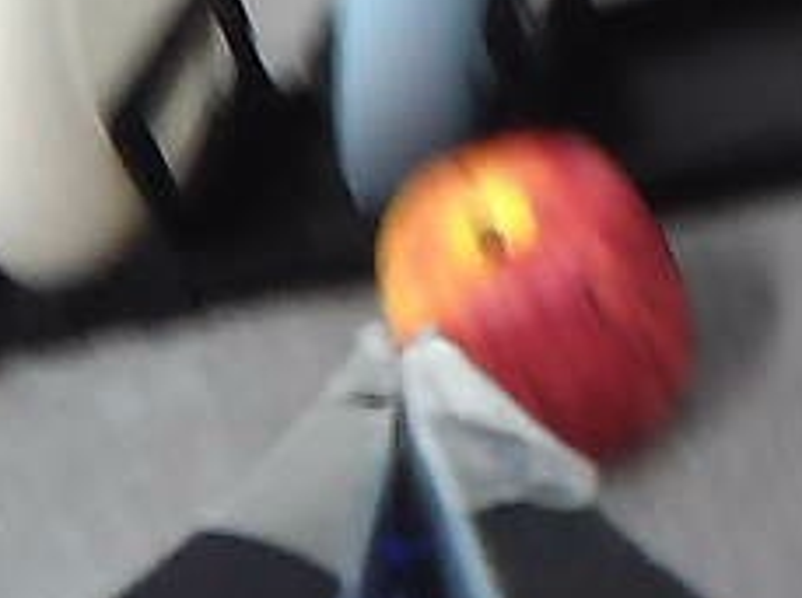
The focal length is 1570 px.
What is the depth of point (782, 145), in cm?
42.6
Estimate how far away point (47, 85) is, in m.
0.444
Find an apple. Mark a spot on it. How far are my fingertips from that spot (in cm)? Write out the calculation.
Where the fingertips would meet: pixel (401, 383), depth ≈ 13.4 cm
Apple: pixel (520, 250), depth ≈ 35.4 cm
Forward = object depth - fingertip depth = 35.4 - 13.4 = 22.0 cm
Right of the fingertips ≈ 2.6 cm
Down from the fingertips ≈ 1.3 cm
Straight-line distance = √(forward² + right² + down²) = √(22.0² + 2.6² + 1.3²) = 22.2 cm
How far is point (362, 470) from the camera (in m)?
0.106
